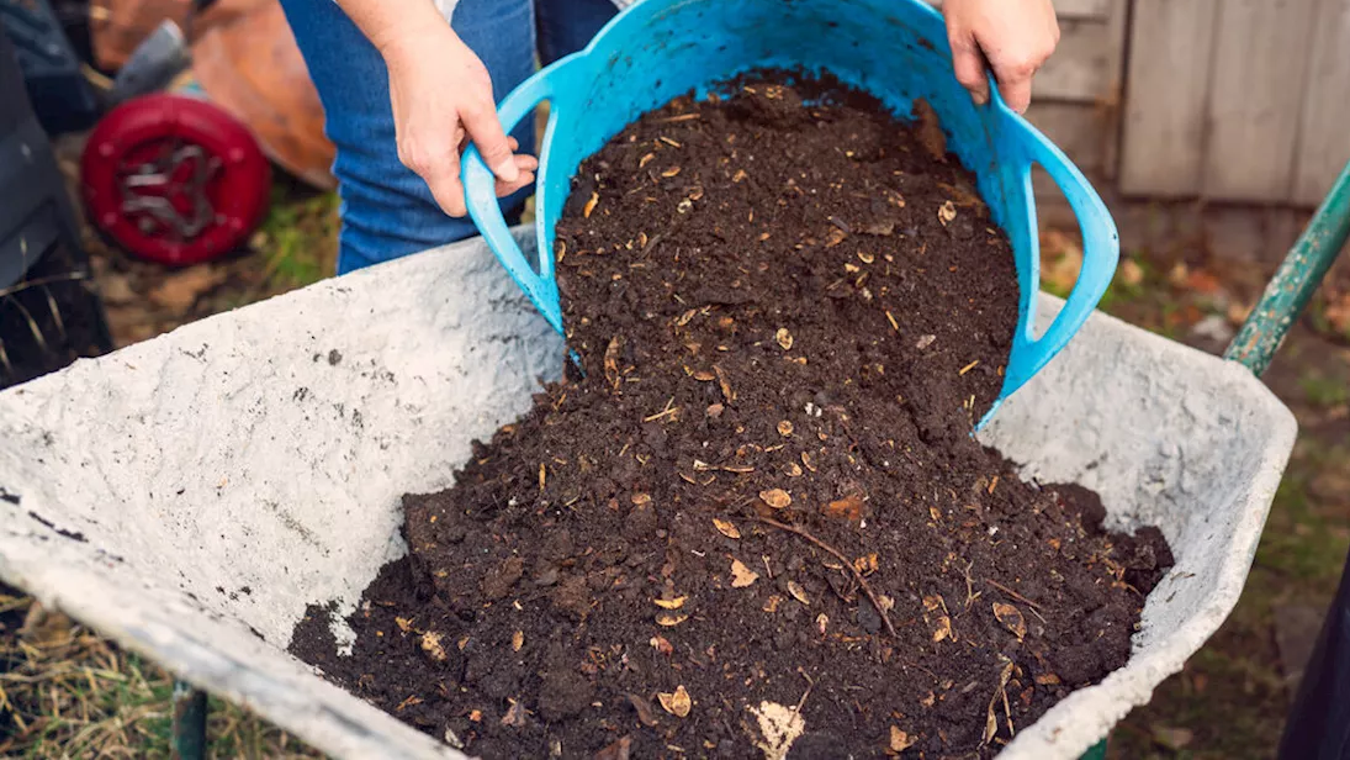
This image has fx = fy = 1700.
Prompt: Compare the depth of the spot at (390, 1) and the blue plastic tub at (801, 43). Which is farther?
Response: blue plastic tub at (801, 43)

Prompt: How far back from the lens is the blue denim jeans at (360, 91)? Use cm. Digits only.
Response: 140.7

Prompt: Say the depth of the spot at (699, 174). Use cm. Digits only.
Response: 135.0

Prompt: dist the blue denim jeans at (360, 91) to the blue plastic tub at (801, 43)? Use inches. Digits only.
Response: 14.6

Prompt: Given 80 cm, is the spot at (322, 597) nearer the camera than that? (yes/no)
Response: no

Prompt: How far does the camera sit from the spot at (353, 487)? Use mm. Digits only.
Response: 1296

